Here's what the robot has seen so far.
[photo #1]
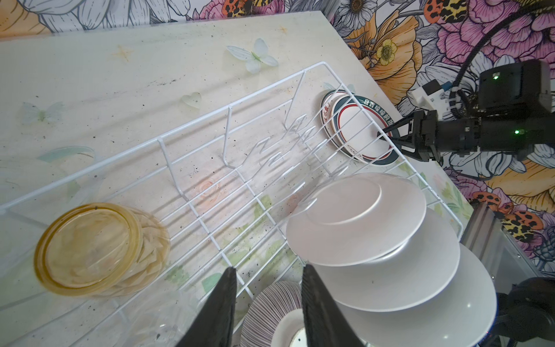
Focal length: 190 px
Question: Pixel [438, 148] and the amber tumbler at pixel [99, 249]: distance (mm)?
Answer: Around 508 millimetres.

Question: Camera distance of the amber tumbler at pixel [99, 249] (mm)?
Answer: Somewhere near 147 millimetres.

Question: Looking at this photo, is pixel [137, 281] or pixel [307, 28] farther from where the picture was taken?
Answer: Pixel [307, 28], it's more distant.

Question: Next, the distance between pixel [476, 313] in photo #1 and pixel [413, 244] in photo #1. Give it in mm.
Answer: Straight line: 70 millimetres.

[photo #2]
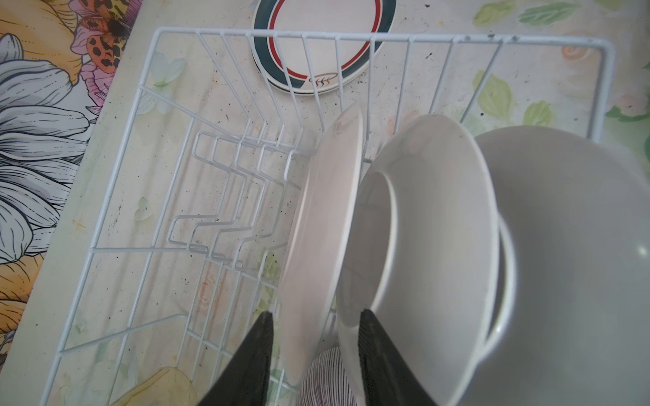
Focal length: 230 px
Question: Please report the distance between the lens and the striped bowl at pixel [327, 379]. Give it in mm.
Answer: It's 189 millimetres away.

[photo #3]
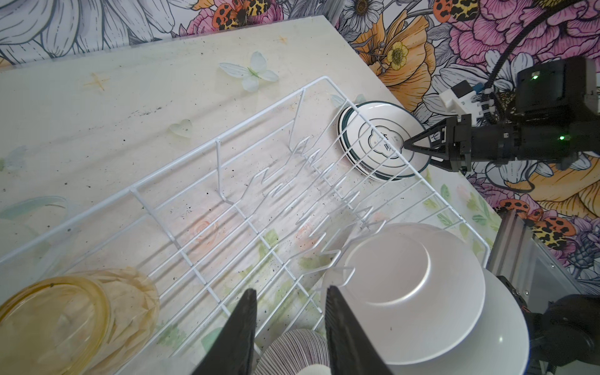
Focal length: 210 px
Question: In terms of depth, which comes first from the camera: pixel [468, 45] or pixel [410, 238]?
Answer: It looks like pixel [410, 238] is nearer.

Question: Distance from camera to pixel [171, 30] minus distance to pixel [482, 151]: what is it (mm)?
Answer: Pixel [171, 30] sits 69 millimetres further back.

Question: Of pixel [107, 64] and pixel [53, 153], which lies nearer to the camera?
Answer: Pixel [53, 153] is the nearer one.

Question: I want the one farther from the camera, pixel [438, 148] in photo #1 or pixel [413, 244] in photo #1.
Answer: Pixel [438, 148] in photo #1 is more distant.

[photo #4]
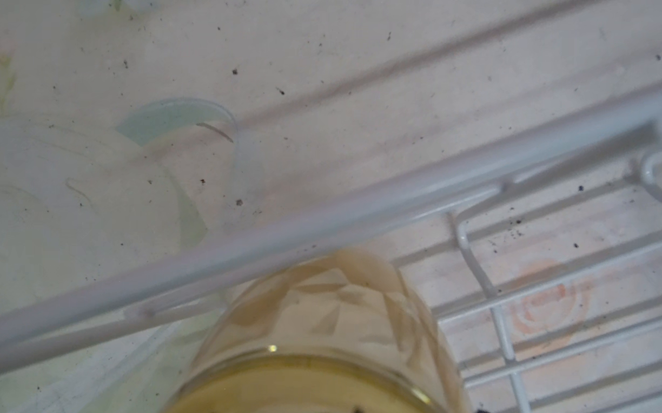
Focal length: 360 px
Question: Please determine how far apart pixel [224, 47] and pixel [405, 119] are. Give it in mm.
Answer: It's about 87 millimetres.

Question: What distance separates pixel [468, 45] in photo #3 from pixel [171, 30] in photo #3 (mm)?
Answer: I'd say 637 millimetres.

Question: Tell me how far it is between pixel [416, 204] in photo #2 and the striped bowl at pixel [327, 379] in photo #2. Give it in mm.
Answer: That's roughly 164 millimetres.

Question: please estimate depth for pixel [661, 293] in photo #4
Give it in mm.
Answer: Maybe 159 millimetres.

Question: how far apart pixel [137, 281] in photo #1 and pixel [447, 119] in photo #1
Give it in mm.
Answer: That's roughly 548 millimetres.

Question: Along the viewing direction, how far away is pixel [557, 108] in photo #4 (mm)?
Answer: 163 millimetres.

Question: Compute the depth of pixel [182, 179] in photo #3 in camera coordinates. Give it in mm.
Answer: It's about 304 millimetres away.

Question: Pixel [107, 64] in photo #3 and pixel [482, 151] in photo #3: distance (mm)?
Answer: About 617 millimetres, straight-line.

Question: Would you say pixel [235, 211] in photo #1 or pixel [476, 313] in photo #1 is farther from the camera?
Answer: I'd go with pixel [235, 211] in photo #1.

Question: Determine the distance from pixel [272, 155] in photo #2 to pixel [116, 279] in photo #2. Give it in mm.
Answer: Just about 293 millimetres.

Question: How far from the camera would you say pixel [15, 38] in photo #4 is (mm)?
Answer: Roughly 174 millimetres.

